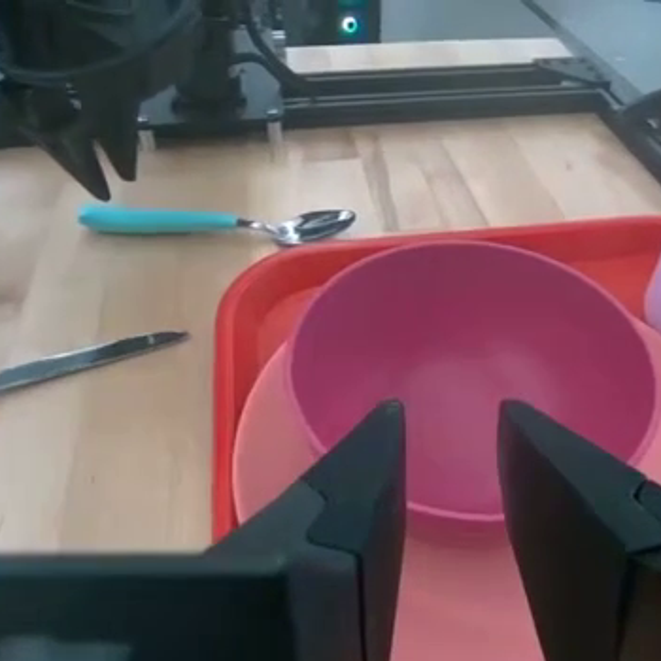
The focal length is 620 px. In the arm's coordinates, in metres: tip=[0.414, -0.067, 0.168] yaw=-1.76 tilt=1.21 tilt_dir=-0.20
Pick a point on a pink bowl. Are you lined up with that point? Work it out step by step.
Pink bowl: pixel (456, 327)
Spot straight below the gripper: below the image
Error right in the image ≈ 0.021 m
Error up in the image ≈ 0.152 m
Image right, in the arm's axes = (cos(yaw), sin(yaw)) = (cos(-1.76), sin(-1.76)) = (-0.188, -0.982)
Image up, in the arm's axes = (-sin(yaw), cos(yaw)) = (0.982, -0.188)
Move = error right × image right + error up × image up = 0.021 × (-0.188, -0.982) + 0.152 × (0.982, -0.188) = (0.145, -0.049) m
Goal = tip + move = (0.414, -0.067) + (0.145, -0.049) = (0.559, -0.116) m
Distance to move = √(0.145² + (-0.049)²) = 0.153 m
Lined up (within 0.02 m)? 0.153 ≥ 0.02, so no
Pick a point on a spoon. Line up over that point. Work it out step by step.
Spoon: pixel (316, 225)
Spot straight below the gripper: below the image
Error right in the image ≈ -0.063 m
Error up in the image ≈ 0.311 m
Image right, in the arm's axes = (cos(yaw), sin(yaw)) = (cos(-1.76), sin(-1.76)) = (-0.188, -0.982)
Image up, in the arm's axes = (-sin(yaw), cos(yaw)) = (0.982, -0.188)
Move = error right × image right + error up × image up = -0.063 × (-0.188, -0.982) + 0.311 × (0.982, -0.188) = (0.317, 0.003) m
Goal = tip + move = (0.414, -0.067) + (0.317, 0.003) = (0.731, -0.064) m
Distance to move = √(0.317² + 0.003²) = 0.317 m
Lined up before moving (within 0.02 m)? 0.317 ≥ 0.02, so no
